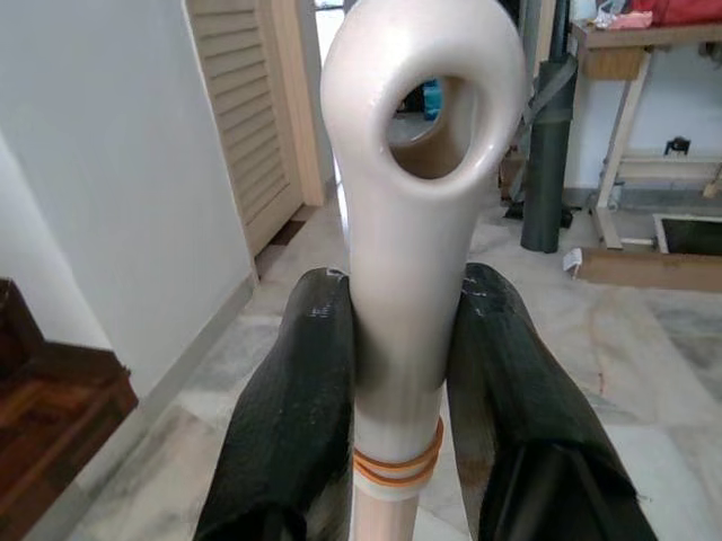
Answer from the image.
distance camera to the spot at pixel <135, 520> (centimeters) = 87.7
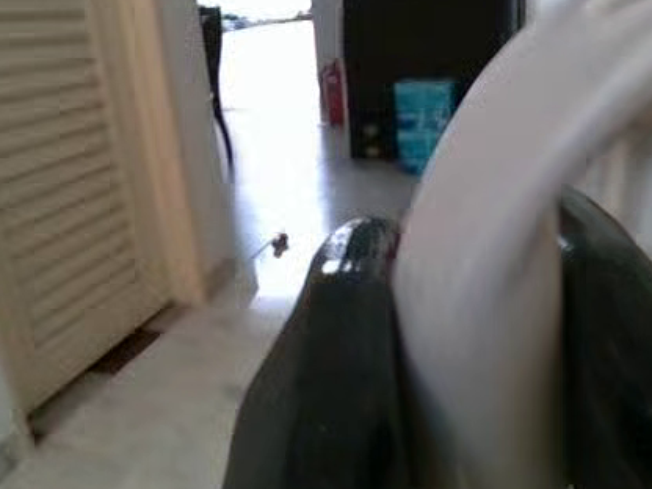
distance camera to the spot at pixel <528, 480> (centimeters) = 7.1
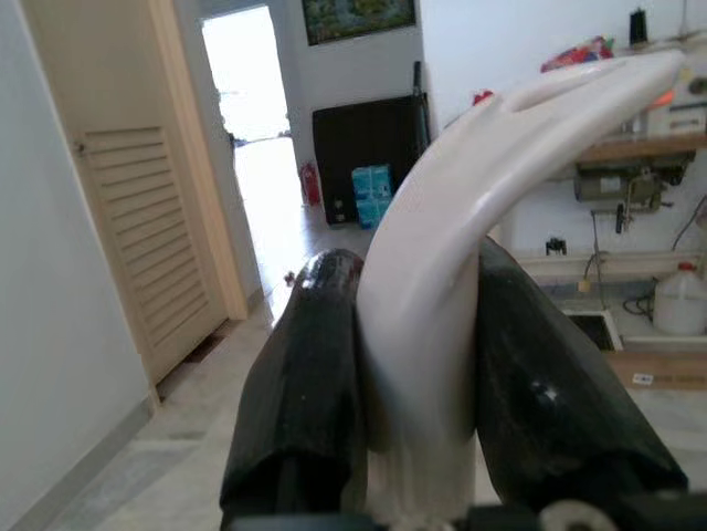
distance camera to the spot at pixel <589, 506> (centimeters) = 8.1
